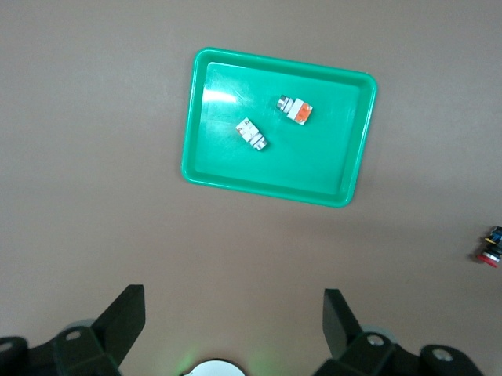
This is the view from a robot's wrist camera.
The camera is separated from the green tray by 60.5cm.
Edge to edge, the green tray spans 33.6cm.
